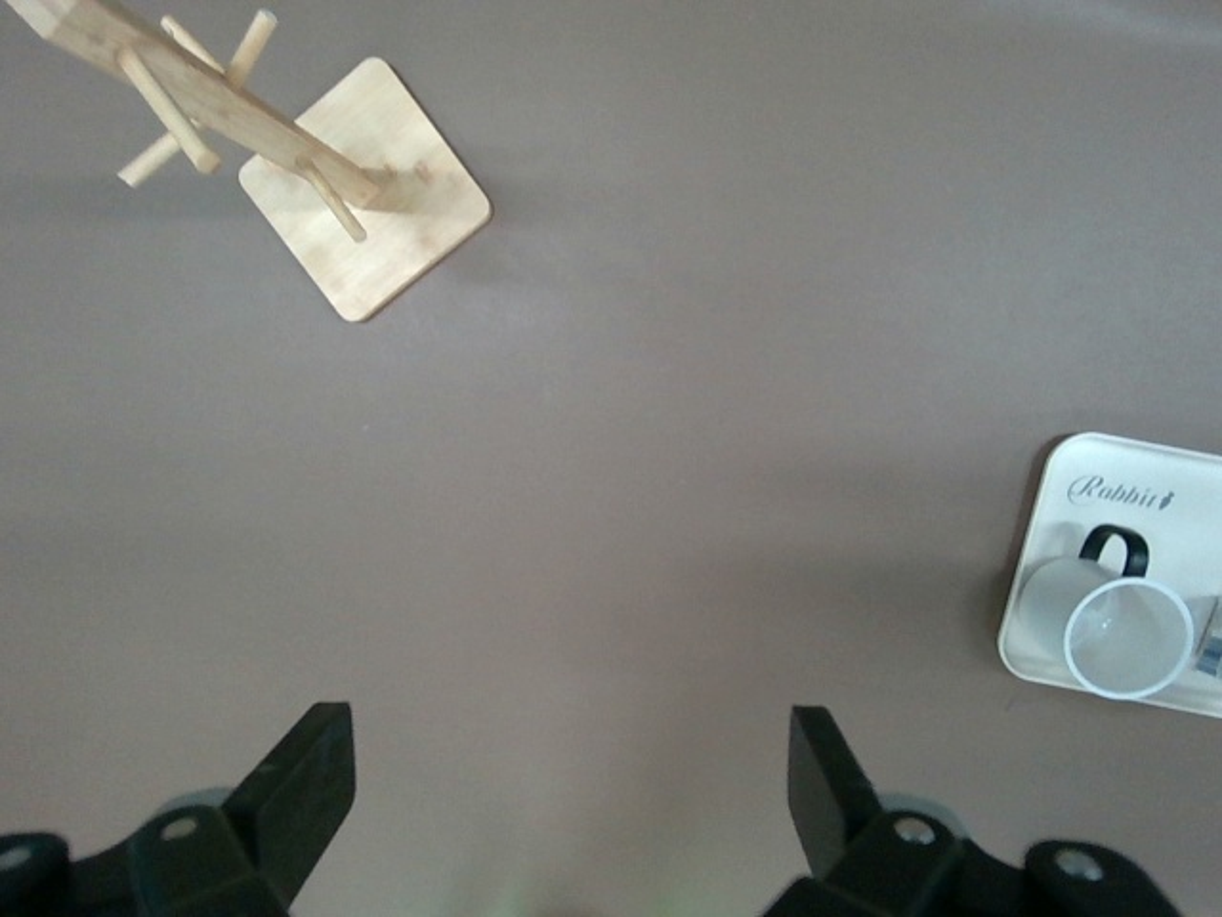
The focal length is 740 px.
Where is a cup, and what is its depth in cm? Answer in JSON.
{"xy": [1121, 631], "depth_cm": 60.9}
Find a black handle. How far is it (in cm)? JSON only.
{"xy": [1135, 545], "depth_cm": 57.2}
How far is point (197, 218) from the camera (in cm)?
63.9
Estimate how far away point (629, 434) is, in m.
0.644
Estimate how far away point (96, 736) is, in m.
0.709
